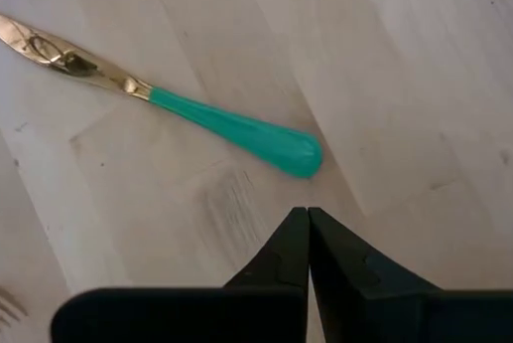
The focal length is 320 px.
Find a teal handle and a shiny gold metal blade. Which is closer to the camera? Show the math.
Teal handle: at (287, 147), depth ≈ 15.7 cm
Shiny gold metal blade: at (47, 49), depth ≈ 19.1 cm
Compare the depths: 15.7 < 19.1
Answer: teal handle
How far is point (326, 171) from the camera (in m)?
0.156
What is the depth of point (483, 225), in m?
0.140
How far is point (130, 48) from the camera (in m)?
0.178
